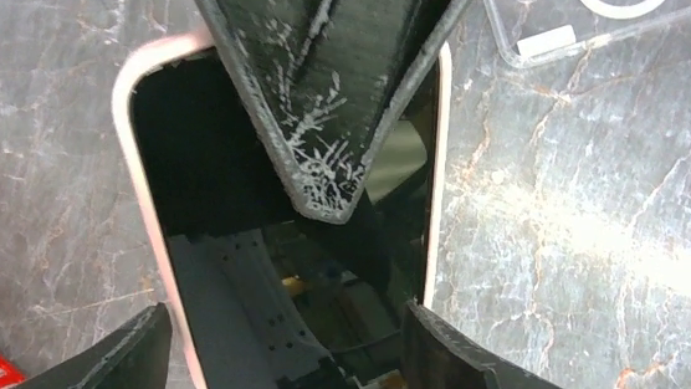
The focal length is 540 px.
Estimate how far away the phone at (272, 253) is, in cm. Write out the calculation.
True size ≈ 7.6 cm
Endpoints: (153, 246), (435, 264)
Apparent size = √((435 − 153)² + (264 − 246)²) = 283 px
Depth = focal length × true size / apparent size = 540 × 7.6 / 283 = 14.5 cm
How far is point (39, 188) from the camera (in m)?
0.34
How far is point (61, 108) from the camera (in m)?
0.34
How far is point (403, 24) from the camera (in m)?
0.10
